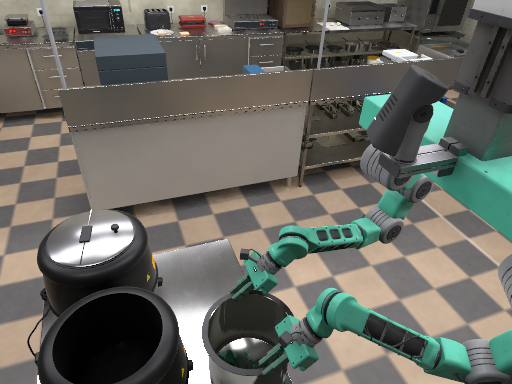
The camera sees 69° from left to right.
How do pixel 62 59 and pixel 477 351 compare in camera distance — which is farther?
pixel 62 59

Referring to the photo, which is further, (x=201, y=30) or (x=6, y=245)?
(x=201, y=30)

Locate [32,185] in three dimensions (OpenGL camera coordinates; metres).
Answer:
(-1.948, 0.057, -3.253)

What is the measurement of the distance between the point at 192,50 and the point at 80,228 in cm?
369.1

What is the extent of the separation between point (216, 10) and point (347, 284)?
398.5cm

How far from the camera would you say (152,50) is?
7.848 feet

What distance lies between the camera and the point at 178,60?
4386 mm

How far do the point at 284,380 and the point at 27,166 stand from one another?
3.378 meters

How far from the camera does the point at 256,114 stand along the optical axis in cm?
280.6

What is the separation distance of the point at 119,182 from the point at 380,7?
4.499m

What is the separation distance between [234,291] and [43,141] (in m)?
3.618

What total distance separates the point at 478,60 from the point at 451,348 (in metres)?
0.633

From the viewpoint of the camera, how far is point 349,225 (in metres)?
1.150

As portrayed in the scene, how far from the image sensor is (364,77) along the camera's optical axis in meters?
2.931

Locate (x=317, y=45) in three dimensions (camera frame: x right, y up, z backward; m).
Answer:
(0.866, 2.062, -5.253)

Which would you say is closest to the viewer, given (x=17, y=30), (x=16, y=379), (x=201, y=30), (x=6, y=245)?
(x=16, y=379)

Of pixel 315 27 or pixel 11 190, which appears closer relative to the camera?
pixel 11 190

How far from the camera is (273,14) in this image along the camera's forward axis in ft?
16.160

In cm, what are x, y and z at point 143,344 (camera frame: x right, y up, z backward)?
(-32.8, -44.5, -109.0)

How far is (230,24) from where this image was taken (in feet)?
15.176

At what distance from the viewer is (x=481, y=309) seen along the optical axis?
2.394 metres

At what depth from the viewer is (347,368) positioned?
203.4 centimetres

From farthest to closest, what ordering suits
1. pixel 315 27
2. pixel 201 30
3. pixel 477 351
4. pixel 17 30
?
1. pixel 315 27
2. pixel 201 30
3. pixel 17 30
4. pixel 477 351
